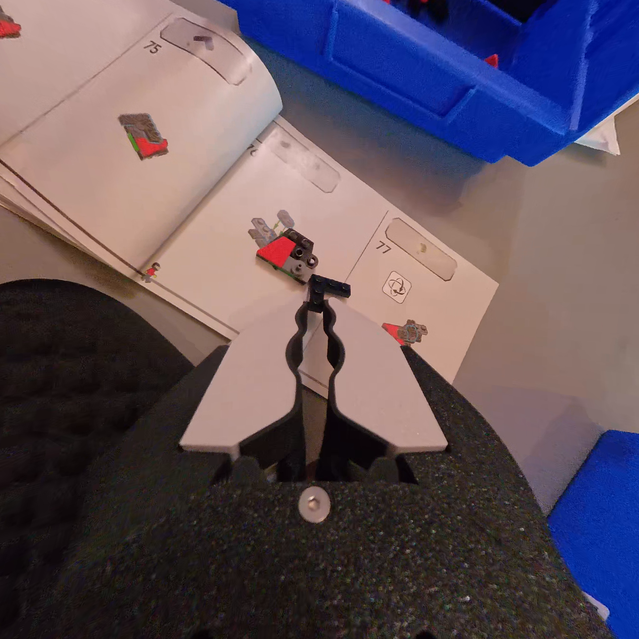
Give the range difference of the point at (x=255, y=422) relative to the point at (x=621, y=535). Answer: Approximately -7.5 cm.
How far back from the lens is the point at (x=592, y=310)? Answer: Looks like 20.6 cm.
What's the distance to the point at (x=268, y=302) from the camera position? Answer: Roughly 14.8 cm from the viewpoint.
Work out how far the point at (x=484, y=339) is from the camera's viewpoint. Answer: I'd estimate 18.0 cm.
